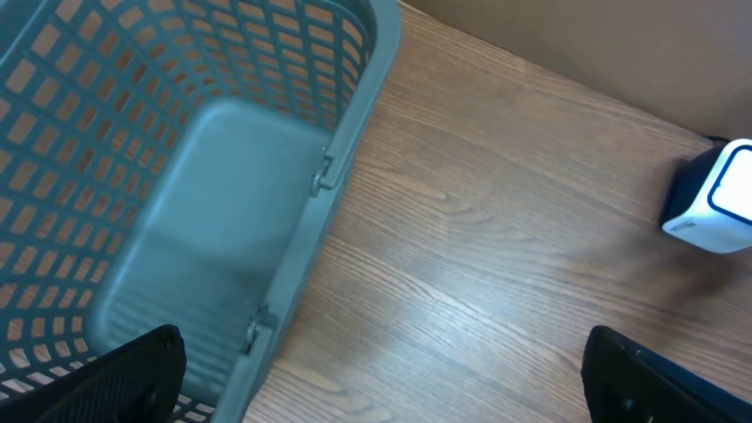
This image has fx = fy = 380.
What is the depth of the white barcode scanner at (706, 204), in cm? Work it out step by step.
Actual span: about 12.9 cm
Endpoints: (706, 152), (706, 249)
Apparent span = 249 - 152 = 97 px
Depth = focal length * actual span / apparent span = 380 * 12.9 / 97 = 50.5 cm
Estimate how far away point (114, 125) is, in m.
0.392
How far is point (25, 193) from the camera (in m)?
0.328
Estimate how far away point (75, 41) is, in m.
0.307
